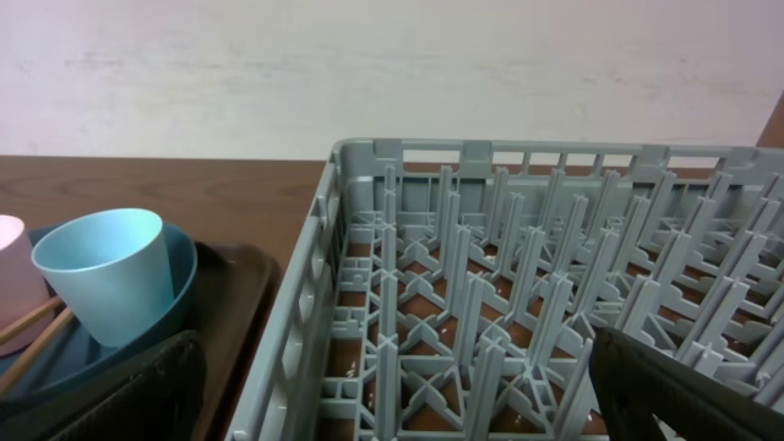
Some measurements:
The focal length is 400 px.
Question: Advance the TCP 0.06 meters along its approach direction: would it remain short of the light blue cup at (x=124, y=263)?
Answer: Yes

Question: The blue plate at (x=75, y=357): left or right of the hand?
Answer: Left, no doubt.

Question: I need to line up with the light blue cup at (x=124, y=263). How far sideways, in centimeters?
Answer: Best guess: 17.0 centimeters to the left.

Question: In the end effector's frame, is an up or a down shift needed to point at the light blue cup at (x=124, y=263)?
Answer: Shift down.

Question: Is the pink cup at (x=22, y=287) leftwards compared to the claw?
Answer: Yes

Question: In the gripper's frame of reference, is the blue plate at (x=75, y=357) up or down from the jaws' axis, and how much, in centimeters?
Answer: Shift 13.9 centimeters down.

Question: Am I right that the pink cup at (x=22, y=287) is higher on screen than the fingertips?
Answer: Yes.

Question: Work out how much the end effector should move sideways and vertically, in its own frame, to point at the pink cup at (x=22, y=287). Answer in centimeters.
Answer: Shift 25.6 centimeters to the left and 8.7 centimeters down.

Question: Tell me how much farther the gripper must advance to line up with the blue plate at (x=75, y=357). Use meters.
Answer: 0.145 meters or so.

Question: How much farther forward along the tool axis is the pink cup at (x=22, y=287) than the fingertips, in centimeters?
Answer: 15.7 centimeters in the pointing direction.

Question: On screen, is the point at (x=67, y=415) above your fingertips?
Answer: No.

